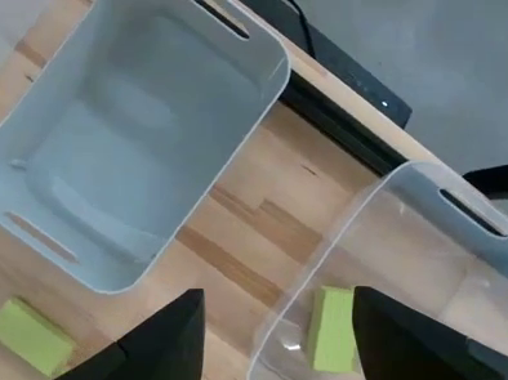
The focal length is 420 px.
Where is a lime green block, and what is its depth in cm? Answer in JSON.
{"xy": [23, 330], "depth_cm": 32.6}
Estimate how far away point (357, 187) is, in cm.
35.2
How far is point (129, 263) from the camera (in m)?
0.339
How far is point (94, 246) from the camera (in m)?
0.334
